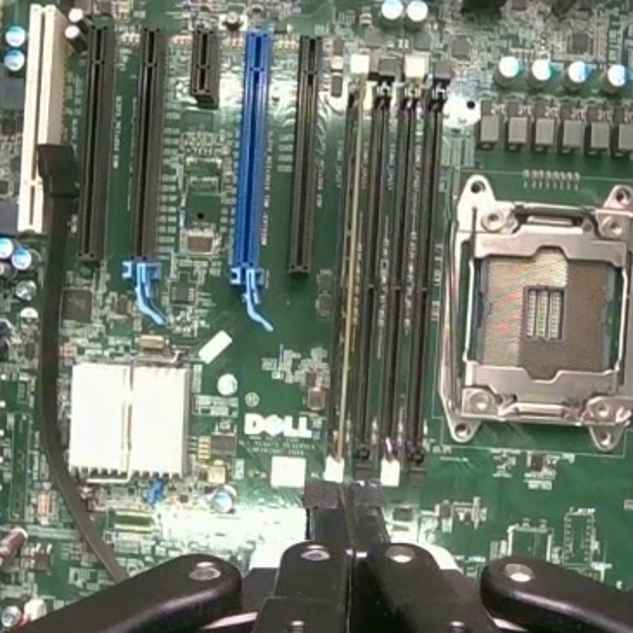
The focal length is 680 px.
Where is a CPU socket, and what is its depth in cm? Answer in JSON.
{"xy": [545, 277], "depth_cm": 26.3}
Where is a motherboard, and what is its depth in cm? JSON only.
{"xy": [367, 251], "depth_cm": 26.5}
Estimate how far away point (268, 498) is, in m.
0.270
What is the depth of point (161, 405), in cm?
26.3
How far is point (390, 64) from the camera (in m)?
0.248
